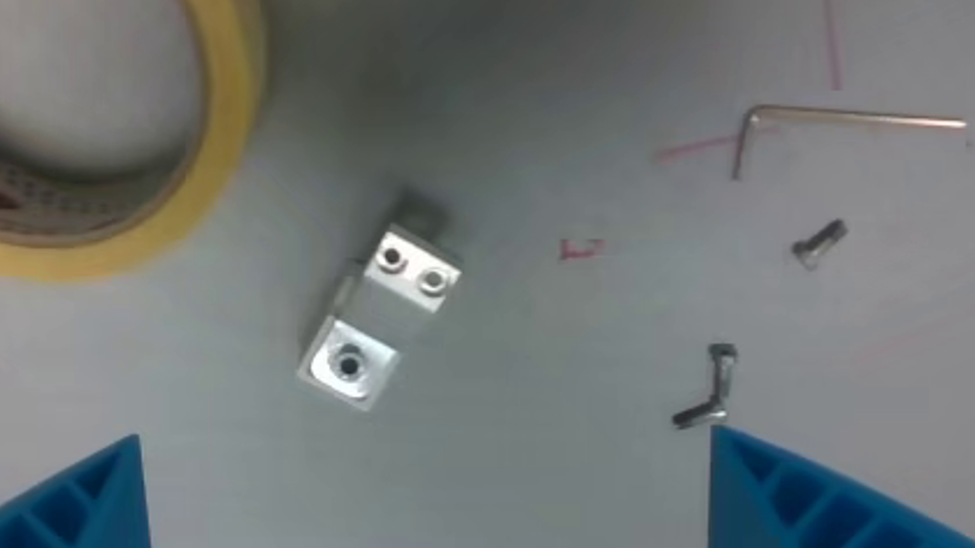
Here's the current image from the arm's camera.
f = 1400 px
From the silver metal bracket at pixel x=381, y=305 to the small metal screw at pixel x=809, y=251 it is 0.118 m.
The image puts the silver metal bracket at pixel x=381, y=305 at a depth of 0.356 m.
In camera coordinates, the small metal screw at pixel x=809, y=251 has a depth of 0.378 m.
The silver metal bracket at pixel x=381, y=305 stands 0.032 m high.
